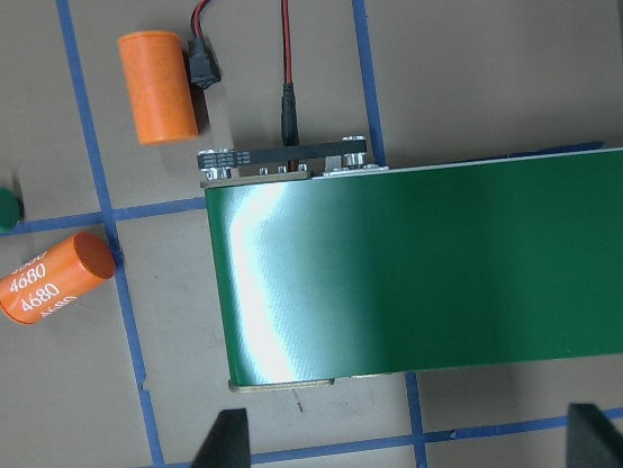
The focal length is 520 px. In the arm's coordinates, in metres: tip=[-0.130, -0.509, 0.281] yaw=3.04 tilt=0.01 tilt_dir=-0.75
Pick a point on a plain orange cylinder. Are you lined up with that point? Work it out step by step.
Plain orange cylinder: pixel (151, 54)
Spot straight below the gripper: (383, 276)
Offset right in the picture ≈ -0.171 m
Offset up in the picture ≈ 0.167 m
Picture right, in the arm's axes = (cos(yaw), sin(yaw)) = (cos(3.04), sin(3.04)) = (-0.995, 0.101)
Picture up, in the arm's axes = (-sin(yaw), cos(yaw)) = (-0.101, -0.995)
Move = offset right * picture right + offset up * picture up = -0.171 * (-0.995, 0.101) + 0.167 * (-0.101, -0.995) = (0.153, -0.183) m
Goal = tip + move = (-0.130, -0.509) + (0.153, -0.183) = (0.023, -0.692) m
Length of the move = sqrt(0.153^2 + (-0.183)^2) = 0.239 m
Lined up (within 0.02 m)? 0.239 >= 0.02, so no
